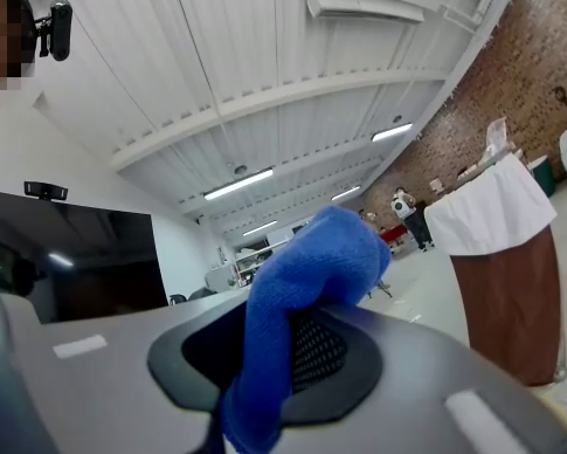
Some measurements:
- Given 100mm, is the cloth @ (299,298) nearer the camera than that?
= yes
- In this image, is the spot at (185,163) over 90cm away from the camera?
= yes
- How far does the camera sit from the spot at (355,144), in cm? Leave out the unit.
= 352.3
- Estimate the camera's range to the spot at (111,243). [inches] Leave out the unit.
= 27.3
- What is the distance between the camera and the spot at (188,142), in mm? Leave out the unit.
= 1918
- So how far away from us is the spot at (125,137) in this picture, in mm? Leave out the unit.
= 1380
